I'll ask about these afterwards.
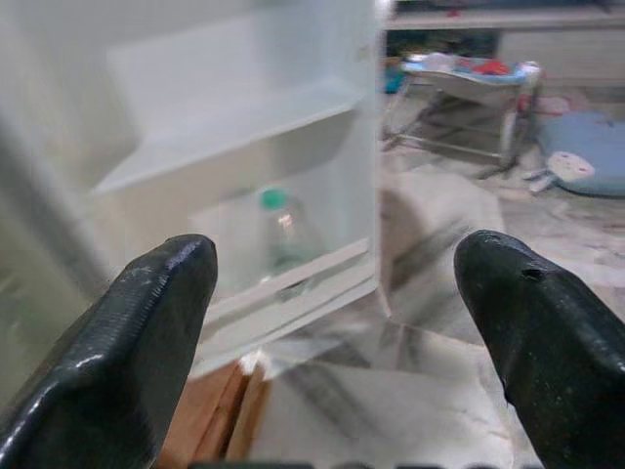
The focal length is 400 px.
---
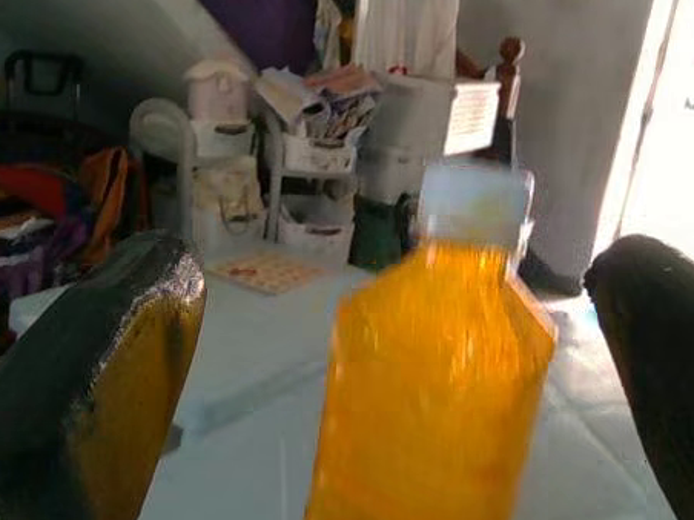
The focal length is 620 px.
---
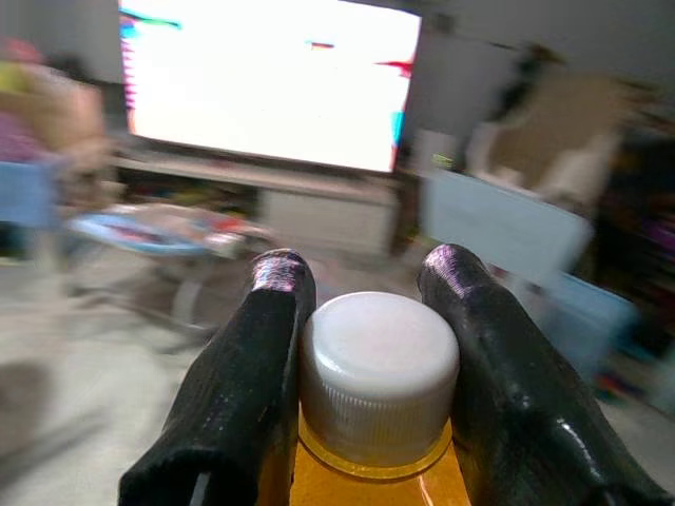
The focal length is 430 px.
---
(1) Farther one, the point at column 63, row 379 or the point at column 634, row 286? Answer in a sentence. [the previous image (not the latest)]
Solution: Depth comparison of the point at column 63, row 379 and the point at column 634, row 286: the farther is the point at column 634, row 286.
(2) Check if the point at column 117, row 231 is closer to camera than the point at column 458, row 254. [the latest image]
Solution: no
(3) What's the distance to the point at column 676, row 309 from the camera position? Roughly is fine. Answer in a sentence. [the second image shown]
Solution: From the lens, the point at column 676, row 309 is about 0.08m away.
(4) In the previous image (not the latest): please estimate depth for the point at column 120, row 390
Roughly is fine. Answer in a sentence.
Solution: Looking through the camera, the point at column 120, row 390 is about 0.07m away.
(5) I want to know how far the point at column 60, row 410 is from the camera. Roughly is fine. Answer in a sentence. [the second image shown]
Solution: The distance from the camera to the point at column 60, row 410 is 0.06m.
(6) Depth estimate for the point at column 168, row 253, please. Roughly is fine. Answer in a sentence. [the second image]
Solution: The distance between the lens and the point at column 168, row 253 is 0.09m.
